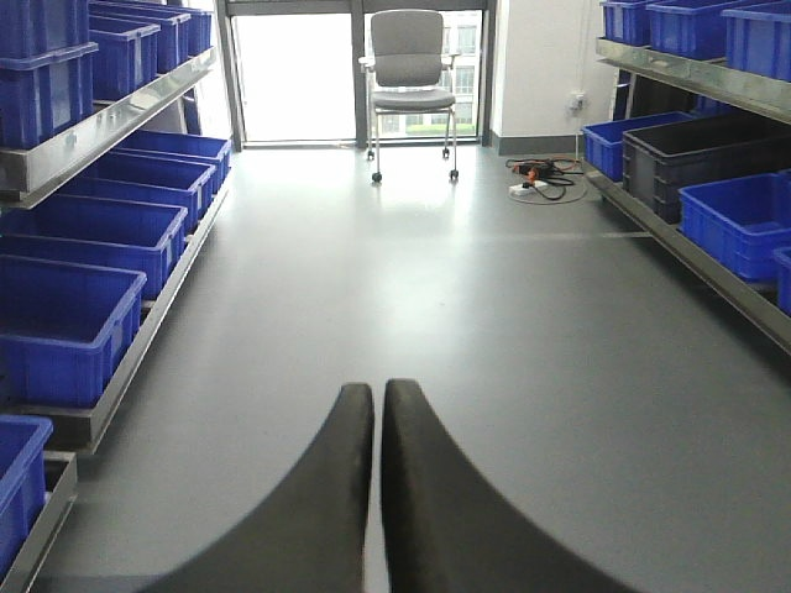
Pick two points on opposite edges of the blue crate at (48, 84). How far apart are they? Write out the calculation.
True span ≈ 15.2 cm
Endpoints: (48, 53), (48, 137)
Span in the image = 137 - 53 = 84 px
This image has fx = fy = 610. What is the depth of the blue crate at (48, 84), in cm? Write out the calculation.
Depth = focal length · true span / span in the image = 610 · 15.2 / 84 = 110.4 cm
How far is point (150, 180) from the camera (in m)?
2.375
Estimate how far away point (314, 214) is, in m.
3.010
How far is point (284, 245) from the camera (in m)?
2.676
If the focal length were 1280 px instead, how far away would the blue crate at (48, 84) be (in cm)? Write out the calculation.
Depth = focal length · true span / span in the image = 1280 · 15.2 / 84 = 231.6 cm
